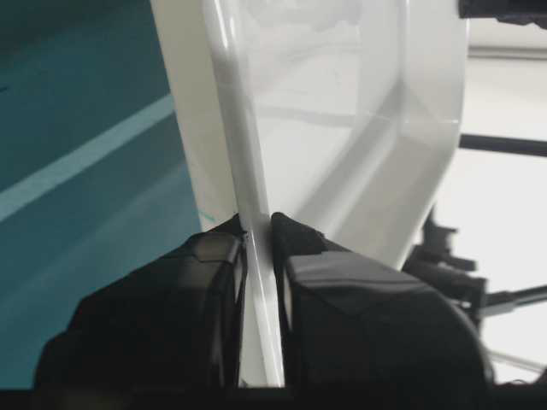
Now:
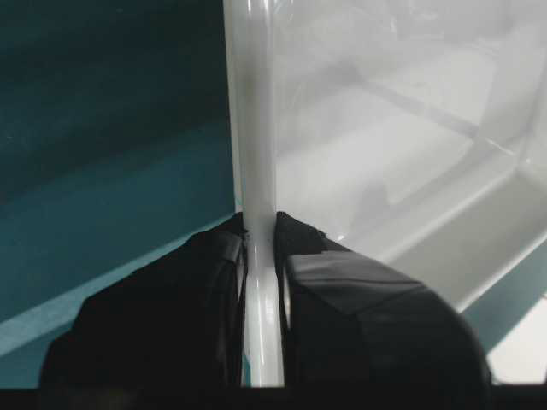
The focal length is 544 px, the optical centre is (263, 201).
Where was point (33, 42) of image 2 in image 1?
out of view
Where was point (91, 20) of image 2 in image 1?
out of view
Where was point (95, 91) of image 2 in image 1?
out of view
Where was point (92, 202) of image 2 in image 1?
out of view
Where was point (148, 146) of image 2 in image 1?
out of view
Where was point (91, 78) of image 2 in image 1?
out of view
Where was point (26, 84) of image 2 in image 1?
out of view
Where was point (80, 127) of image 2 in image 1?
out of view
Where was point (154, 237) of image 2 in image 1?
out of view
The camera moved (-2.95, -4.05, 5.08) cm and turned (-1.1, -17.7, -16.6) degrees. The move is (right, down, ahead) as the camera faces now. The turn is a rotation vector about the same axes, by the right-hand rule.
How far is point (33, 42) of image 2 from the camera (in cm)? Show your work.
Match in image 1: out of view, so can't triangulate
Estimated depth ≈ 15.1 cm
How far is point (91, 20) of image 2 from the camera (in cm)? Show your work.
Match in image 1: out of view, so can't triangulate
Estimated depth ≈ 15.8 cm
